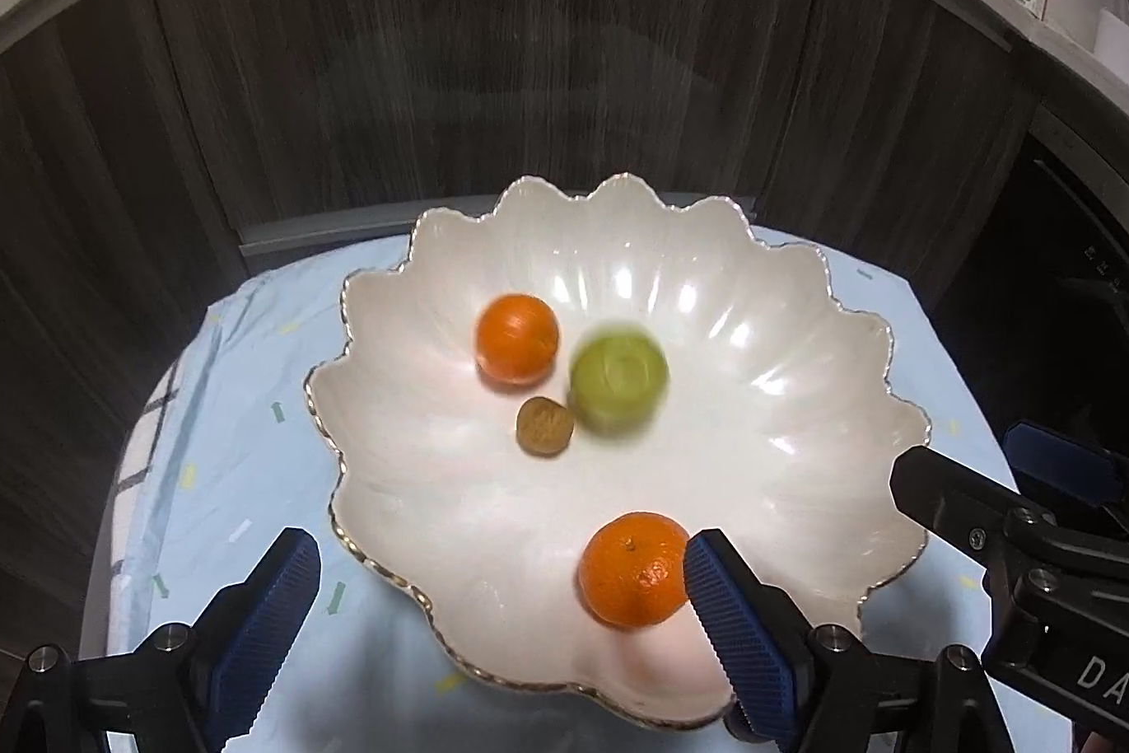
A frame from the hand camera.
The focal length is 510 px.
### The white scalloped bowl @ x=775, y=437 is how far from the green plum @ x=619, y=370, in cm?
About 10.7 cm.

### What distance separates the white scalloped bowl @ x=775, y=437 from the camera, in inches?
About 9.7 in.

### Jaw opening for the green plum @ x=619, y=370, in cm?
About 4.4 cm.

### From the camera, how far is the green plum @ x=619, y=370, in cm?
About 21.5 cm.

